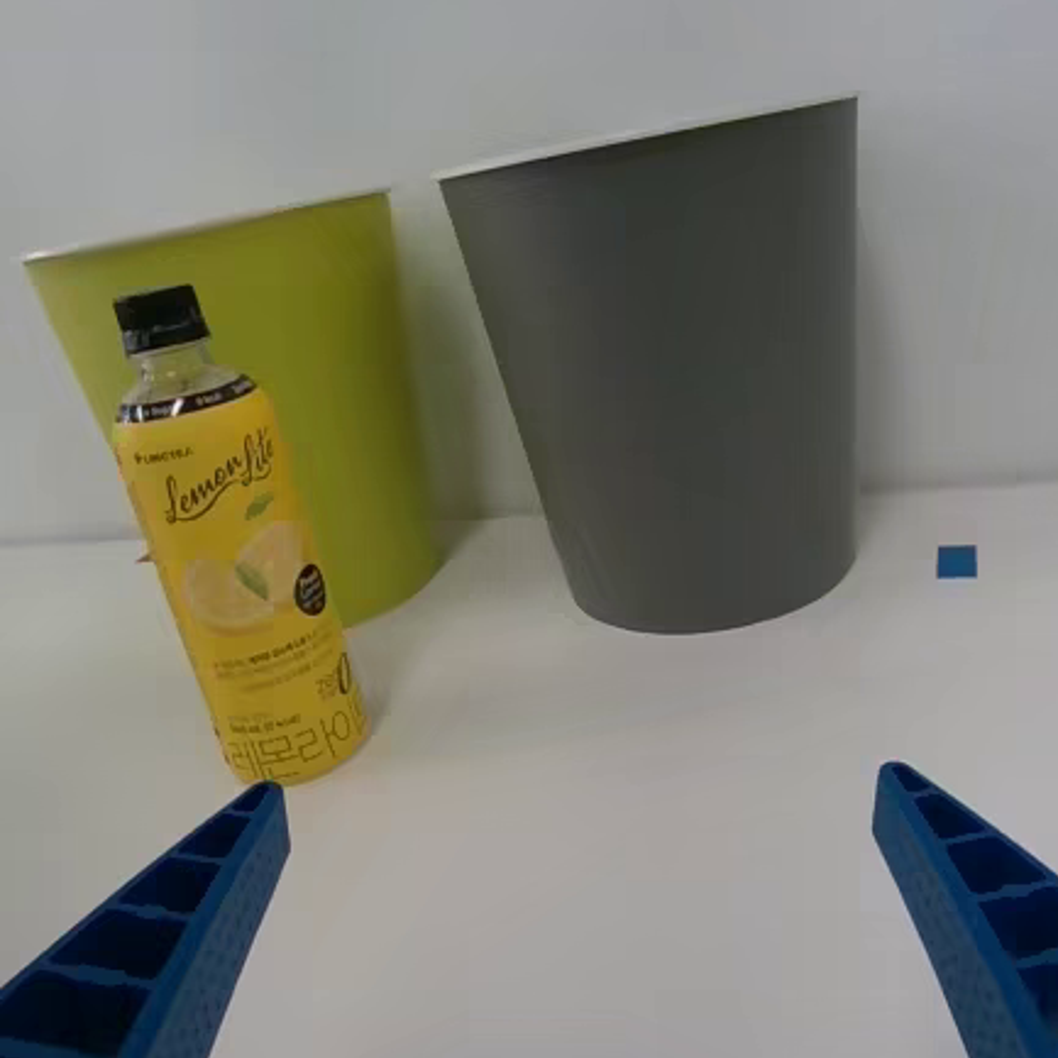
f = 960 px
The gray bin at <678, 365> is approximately 0.165 meters in width.
